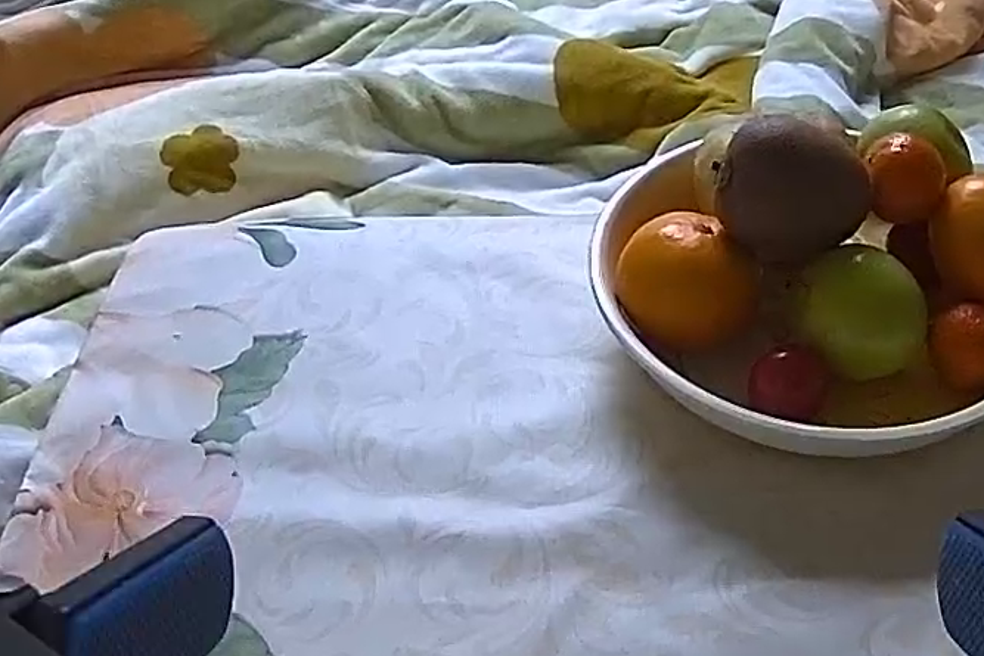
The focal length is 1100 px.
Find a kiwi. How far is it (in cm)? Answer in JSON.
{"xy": [791, 183], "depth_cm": 40.6}
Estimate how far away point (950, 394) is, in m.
0.420
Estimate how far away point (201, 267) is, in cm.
50.0
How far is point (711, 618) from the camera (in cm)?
35.6
